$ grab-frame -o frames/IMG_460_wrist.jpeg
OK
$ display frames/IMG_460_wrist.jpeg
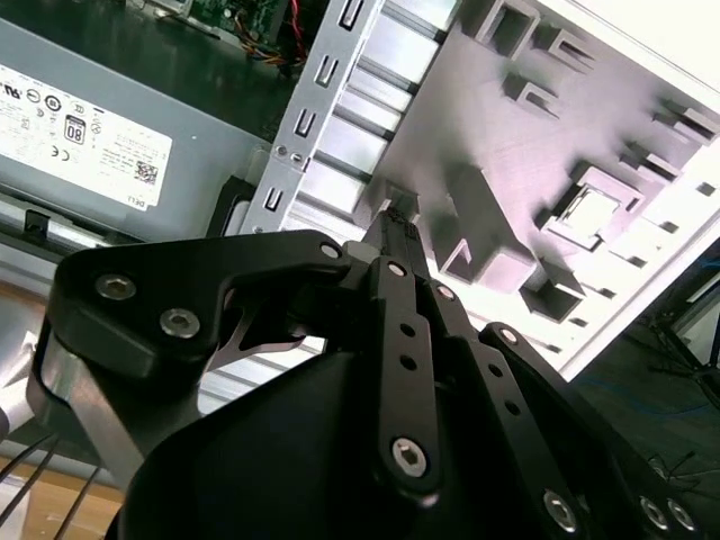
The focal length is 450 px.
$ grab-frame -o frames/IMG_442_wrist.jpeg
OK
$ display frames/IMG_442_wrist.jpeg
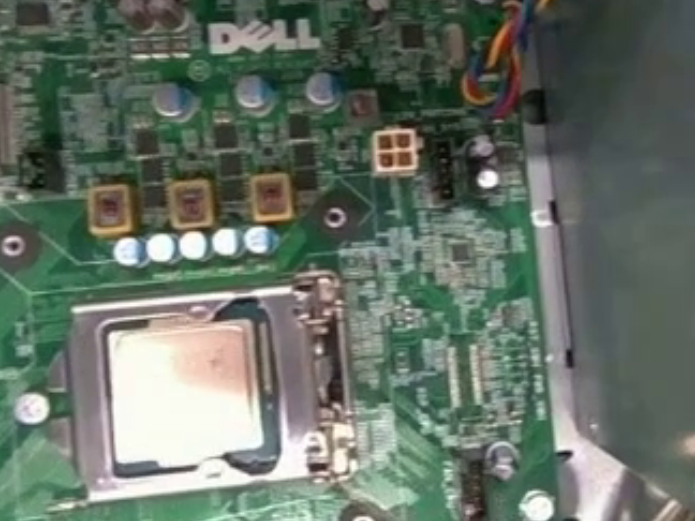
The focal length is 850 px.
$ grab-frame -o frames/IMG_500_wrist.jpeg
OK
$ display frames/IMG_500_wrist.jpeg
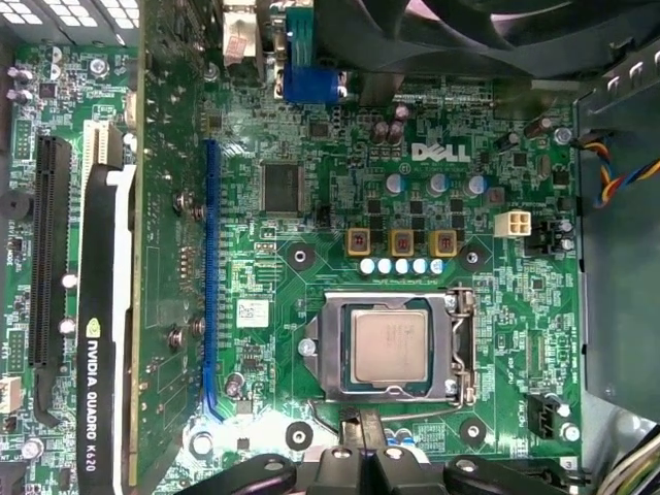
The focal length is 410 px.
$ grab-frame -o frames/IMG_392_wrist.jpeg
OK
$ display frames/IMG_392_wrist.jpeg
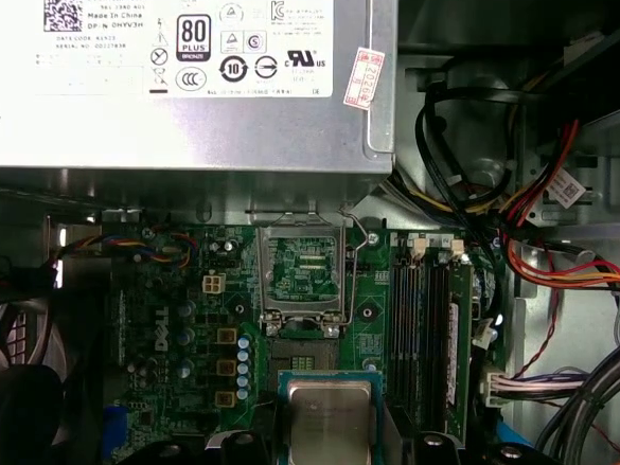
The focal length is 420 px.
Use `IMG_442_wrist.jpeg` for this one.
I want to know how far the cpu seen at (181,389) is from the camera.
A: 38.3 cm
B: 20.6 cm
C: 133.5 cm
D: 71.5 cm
B: 20.6 cm
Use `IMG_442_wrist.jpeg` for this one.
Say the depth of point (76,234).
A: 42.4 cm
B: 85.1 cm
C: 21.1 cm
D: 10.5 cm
C: 21.1 cm
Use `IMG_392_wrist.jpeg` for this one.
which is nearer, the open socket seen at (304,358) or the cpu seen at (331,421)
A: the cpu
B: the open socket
A: the cpu
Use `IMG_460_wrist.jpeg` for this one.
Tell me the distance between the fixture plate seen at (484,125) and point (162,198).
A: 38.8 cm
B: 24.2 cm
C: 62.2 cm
B: 24.2 cm
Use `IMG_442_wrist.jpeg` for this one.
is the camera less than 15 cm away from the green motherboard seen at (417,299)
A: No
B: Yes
A: No
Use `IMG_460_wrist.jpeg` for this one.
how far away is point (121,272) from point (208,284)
1.5 cm.
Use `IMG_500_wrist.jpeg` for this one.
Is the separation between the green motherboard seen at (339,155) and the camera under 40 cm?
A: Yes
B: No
A: Yes
